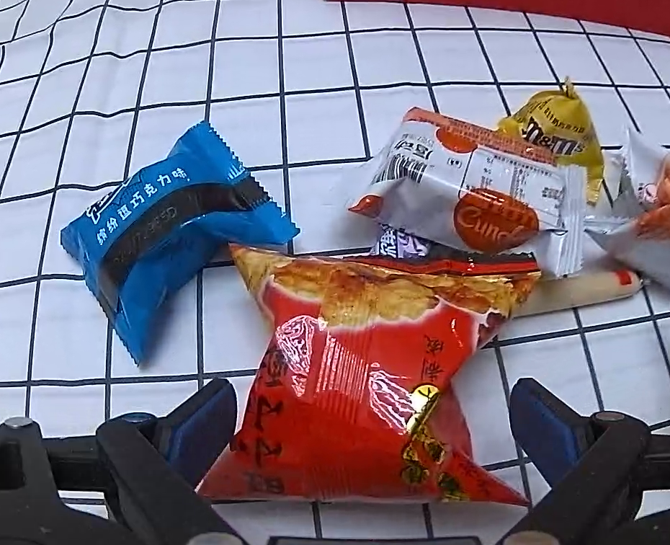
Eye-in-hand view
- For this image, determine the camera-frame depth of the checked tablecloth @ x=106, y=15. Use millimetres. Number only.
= 293
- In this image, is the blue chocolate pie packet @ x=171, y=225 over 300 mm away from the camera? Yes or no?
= no
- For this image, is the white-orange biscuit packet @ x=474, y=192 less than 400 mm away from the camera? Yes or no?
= yes
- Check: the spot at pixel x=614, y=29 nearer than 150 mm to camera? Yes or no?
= no
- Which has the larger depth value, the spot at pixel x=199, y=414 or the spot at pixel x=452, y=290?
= spot at pixel x=452, y=290
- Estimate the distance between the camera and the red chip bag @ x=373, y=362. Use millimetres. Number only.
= 132
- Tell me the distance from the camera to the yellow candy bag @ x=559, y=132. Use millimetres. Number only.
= 213
